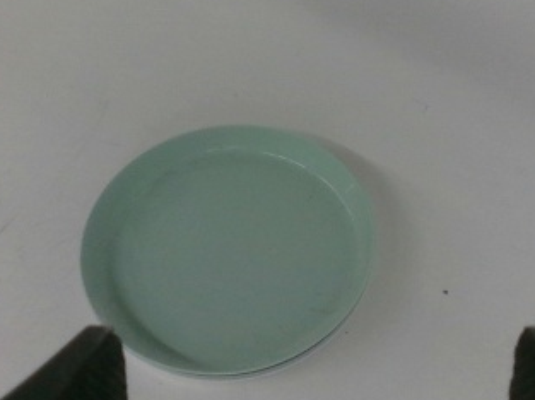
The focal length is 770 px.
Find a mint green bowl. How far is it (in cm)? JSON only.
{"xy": [229, 235], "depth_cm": 51.0}
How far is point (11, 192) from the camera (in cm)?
55.0
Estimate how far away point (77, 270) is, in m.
0.51
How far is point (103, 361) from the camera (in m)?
0.10
